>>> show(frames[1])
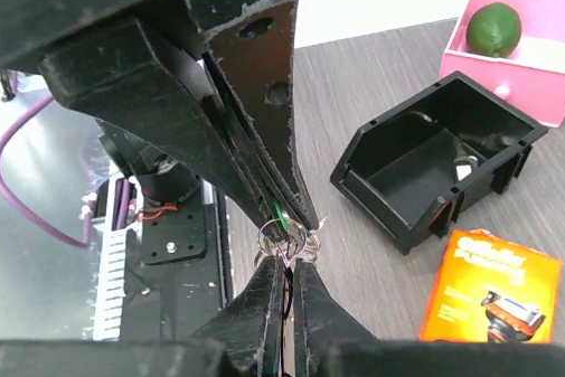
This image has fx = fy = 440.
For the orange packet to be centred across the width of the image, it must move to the left.
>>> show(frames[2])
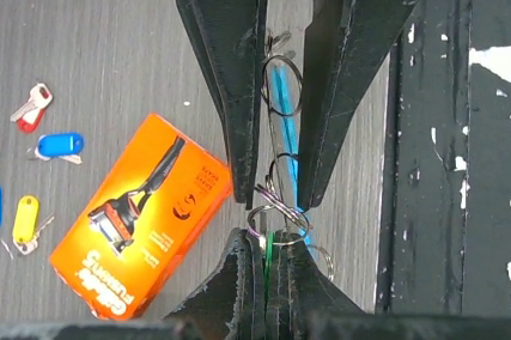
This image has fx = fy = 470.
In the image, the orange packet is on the left.
